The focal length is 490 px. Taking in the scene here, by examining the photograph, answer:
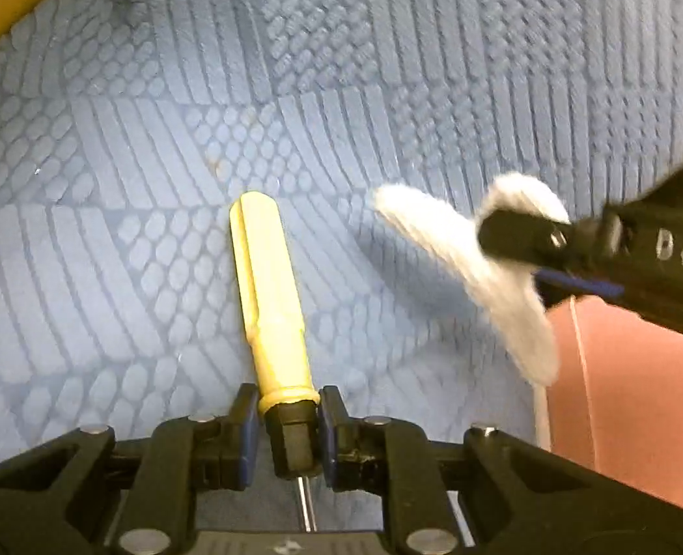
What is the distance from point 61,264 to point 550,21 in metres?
0.278

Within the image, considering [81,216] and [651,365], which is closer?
[81,216]

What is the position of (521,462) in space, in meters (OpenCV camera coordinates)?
(0.035, 0.035, 0.086)

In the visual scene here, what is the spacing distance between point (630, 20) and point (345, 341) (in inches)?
9.93

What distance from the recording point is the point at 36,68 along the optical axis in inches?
7.03

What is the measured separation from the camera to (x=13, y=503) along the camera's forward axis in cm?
5.7

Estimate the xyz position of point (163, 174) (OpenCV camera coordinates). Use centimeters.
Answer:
(-8.4, -5.0, 22.0)

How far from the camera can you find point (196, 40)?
0.241 meters

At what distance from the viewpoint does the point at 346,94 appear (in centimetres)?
27.4

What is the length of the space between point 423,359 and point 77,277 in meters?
0.189

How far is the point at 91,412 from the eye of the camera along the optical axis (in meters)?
0.151

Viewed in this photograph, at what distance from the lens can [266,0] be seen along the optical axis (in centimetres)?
23.1

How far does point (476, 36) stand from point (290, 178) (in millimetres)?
136

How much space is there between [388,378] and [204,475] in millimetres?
166

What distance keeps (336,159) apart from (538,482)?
245mm

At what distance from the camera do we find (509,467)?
80mm

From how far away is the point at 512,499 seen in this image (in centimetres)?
6.9

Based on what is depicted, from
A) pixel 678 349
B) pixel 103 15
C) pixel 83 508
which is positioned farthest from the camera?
pixel 678 349

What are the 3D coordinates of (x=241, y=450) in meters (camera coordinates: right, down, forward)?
(-0.021, 0.037, 0.099)

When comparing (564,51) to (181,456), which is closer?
(181,456)

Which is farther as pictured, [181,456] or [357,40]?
[357,40]

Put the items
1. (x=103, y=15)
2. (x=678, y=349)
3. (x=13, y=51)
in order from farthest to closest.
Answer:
(x=678, y=349) → (x=103, y=15) → (x=13, y=51)

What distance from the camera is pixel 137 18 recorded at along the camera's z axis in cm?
22.4
